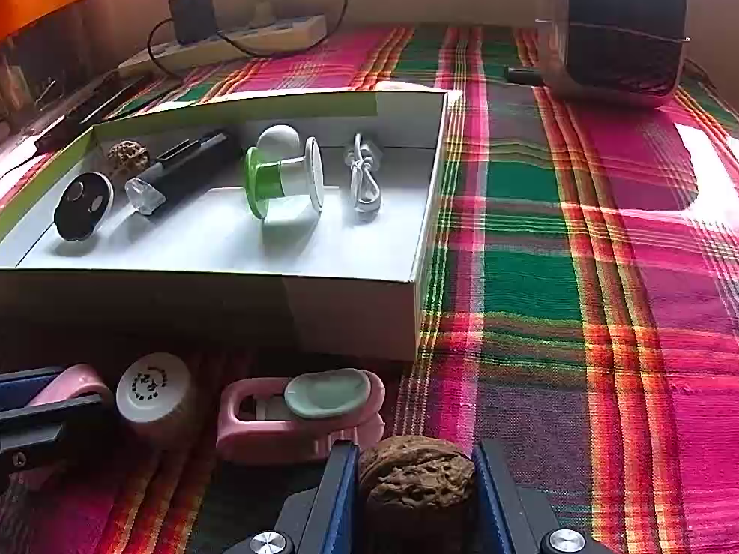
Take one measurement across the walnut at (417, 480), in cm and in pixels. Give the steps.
Real span ≈ 2.5 cm
Edges: (417, 435), (417, 536)
Apparent span = 536 − 435 = 101 px
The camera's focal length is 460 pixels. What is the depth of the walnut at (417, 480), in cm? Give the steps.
Distance from the camera = focal length × real span / apparent span = 460 × 2.5 / 101 = 11.4 cm
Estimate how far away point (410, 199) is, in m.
0.21
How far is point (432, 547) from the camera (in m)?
0.11
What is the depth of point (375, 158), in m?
0.22
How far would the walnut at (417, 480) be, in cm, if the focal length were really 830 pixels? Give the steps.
Distance from the camera = focal length × real span / apparent span = 830 × 2.5 / 101 = 20.5 cm
